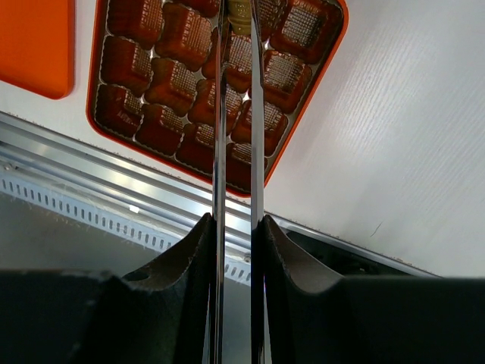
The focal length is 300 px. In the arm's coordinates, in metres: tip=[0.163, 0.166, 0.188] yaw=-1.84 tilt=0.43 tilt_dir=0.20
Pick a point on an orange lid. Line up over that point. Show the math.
Orange lid: pixel (35, 28)
Going straight down, the gripper lands at: (273, 128)
Offset right in the picture ≈ -0.251 m
Offset up in the picture ≈ 0.081 m
Picture right, in the arm's axes = (cos(yaw), sin(yaw)) = (cos(-1.84), sin(-1.84)) = (-0.266, -0.964)
Picture up, in the arm's axes = (-sin(yaw), cos(yaw)) = (0.964, -0.266)
Move = offset right × picture right + offset up × picture up = -0.251 × (-0.266, -0.964) + 0.081 × (0.964, -0.266) = (0.145, 0.220) m
New position = tip + move = (0.163, 0.166) + (0.145, 0.220) = (0.308, 0.386) m
Distance to move = √(0.145² + 0.220²) = 0.263 m
Lined up already (within 0.02 m)? 0.263 ≥ 0.02, so no
